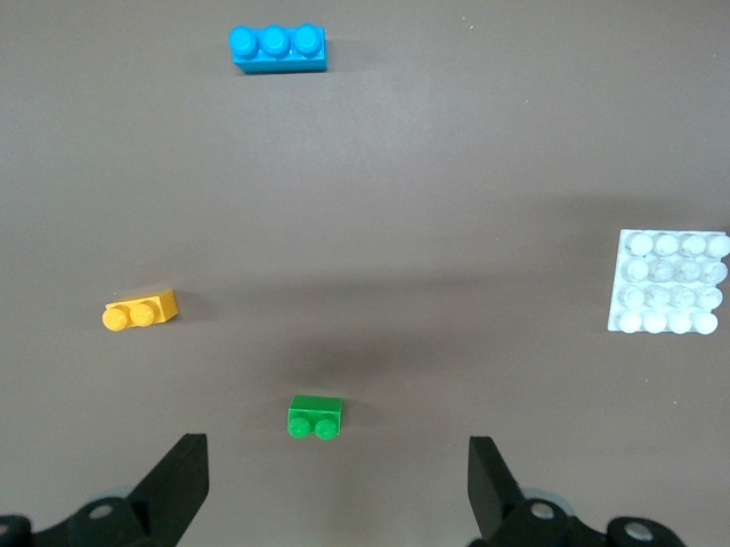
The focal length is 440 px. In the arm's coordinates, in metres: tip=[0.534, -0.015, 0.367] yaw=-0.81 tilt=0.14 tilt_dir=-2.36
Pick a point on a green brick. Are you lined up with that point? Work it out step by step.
Green brick: at (317, 415)
Going straight down, the gripper lands at: (358, 259)
Error right in the picture ≈ -0.054 m
Error up in the picture ≈ -0.180 m
Picture right, in the arm's axes = (cos(yaw), sin(yaw)) = (cos(-0.81), sin(-0.81)) = (0.689, -0.724)
Picture up, in the arm's axes = (-sin(yaw), cos(yaw)) = (0.724, 0.689)
Move = error right × picture right + error up × picture up = -0.054 × (0.689, -0.724) + (-0.180) × (0.724, 0.689) = (-0.168, -0.085) m
Target = tip + move = (0.534, -0.015) + (-0.168, -0.085) = (0.366, -0.100) m
Distance to move = √((-0.168)² + (-0.085)²) = 0.188 m
Lined up (within 0.02 m)? 0.188 ≥ 0.02, so no
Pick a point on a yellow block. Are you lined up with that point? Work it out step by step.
Yellow block: at (145, 310)
Going straight down, the gripper lands at: (358, 259)
Error right in the picture ≈ -0.235 m
Error up in the picture ≈ -0.041 m
Picture right, in the arm's axes = (cos(yaw), sin(yaw)) = (cos(-0.81), sin(-0.81)) = (0.689, -0.724)
Picture up, in the arm's axes = (-sin(yaw), cos(yaw)) = (0.724, 0.689)
Move = error right × picture right + error up × picture up = -0.235 × (0.689, -0.724) + (-0.041) × (0.724, 0.689) = (-0.192, 0.142) m
Target = tip + move = (0.534, -0.015) + (-0.192, 0.142) = (0.342, 0.127) m
Distance to move = √((-0.192)² + 0.142²) = 0.239 m
Lined up (within 0.02 m)? 0.239 ≥ 0.02, so no
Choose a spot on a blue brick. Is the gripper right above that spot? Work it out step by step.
Blue brick: at (272, 48)
Going straight down, the gripper lands at: (358, 259)
Error right in the picture ≈ -0.079 m
Error up in the picture ≈ 0.223 m
Picture right, in the arm's axes = (cos(yaw), sin(yaw)) = (cos(-0.81), sin(-0.81)) = (0.689, -0.724)
Picture up, in the arm's axes = (-sin(yaw), cos(yaw)) = (0.724, 0.689)
Move = error right × picture right + error up × picture up = -0.079 × (0.689, -0.724) + 0.223 × (0.724, 0.689) = (0.107, 0.211) m
Target = tip + move = (0.534, -0.015) + (0.107, 0.211) = (0.641, 0.196) m
Distance to move = √(0.107² + 0.211²) = 0.237 m
Lined up (within 0.02 m)? 0.237 ≥ 0.02, so no
